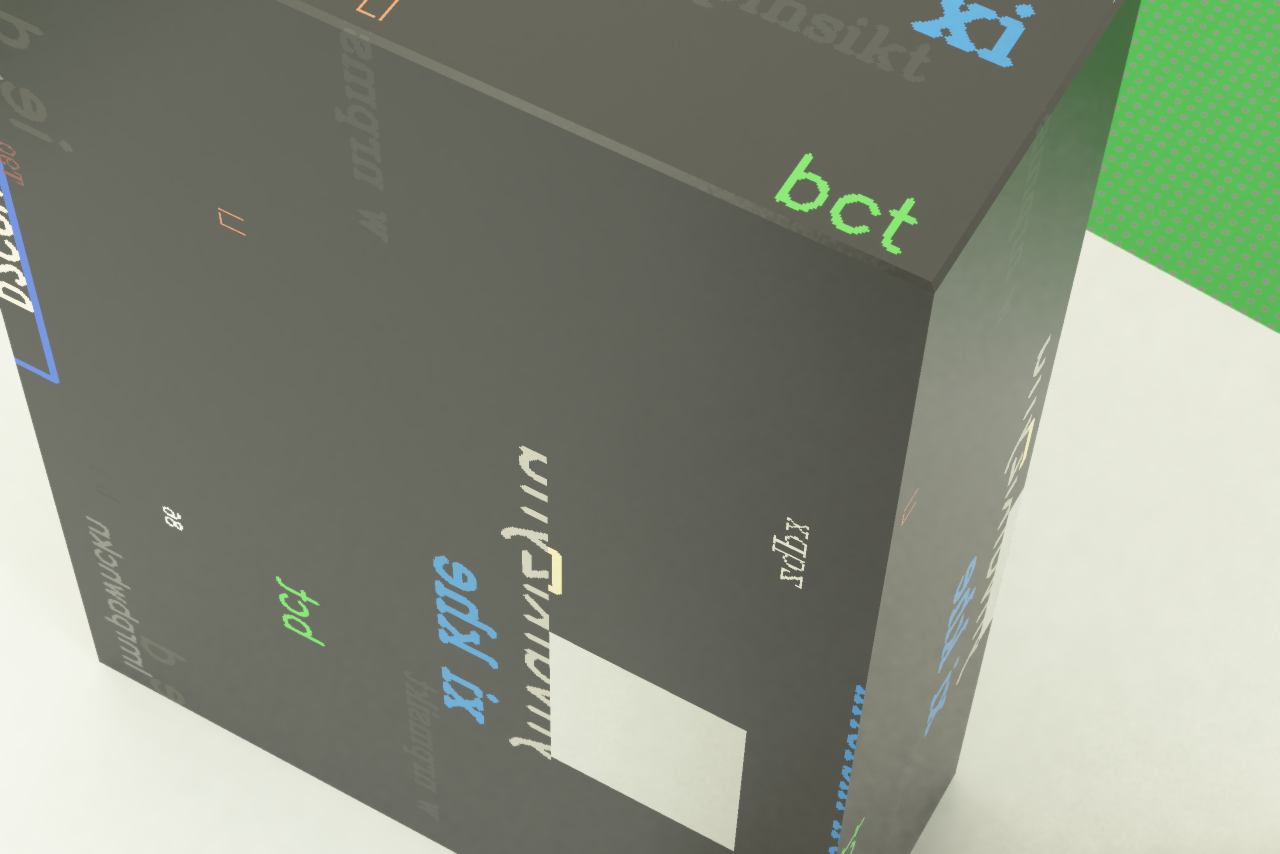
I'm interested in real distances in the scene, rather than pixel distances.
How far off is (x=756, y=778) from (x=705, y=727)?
0.039ft

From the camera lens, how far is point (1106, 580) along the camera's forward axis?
1.747 feet

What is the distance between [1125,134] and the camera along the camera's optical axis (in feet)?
5.408

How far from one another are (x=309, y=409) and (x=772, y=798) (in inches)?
3.60

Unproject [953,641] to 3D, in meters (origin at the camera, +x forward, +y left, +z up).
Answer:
(0.432, -0.049, -0.034)

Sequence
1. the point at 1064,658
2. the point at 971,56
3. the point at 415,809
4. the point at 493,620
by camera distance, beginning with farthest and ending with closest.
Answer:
the point at 1064,658
the point at 415,809
the point at 493,620
the point at 971,56

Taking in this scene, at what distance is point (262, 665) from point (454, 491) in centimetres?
9.7

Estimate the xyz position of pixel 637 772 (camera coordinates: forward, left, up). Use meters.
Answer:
(0.432, 0.000, -0.055)

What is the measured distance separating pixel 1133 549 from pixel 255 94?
0.249m

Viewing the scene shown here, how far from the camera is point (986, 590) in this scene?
440mm

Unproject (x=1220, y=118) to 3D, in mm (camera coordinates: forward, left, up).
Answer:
(1657, -352, 187)

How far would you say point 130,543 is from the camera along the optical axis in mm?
468

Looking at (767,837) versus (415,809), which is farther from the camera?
(415,809)

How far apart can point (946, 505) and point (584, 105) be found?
8.6 cm

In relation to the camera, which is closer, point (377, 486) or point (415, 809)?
point (377, 486)

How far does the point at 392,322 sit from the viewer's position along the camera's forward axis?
0.369 metres

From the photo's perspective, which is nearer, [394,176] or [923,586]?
[394,176]

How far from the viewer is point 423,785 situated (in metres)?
0.480

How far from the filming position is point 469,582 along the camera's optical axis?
41.4 cm

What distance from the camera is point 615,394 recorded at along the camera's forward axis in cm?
35.3

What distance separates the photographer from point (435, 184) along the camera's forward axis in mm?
339

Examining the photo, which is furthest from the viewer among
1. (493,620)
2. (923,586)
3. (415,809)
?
(415,809)

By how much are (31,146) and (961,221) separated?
0.144 metres
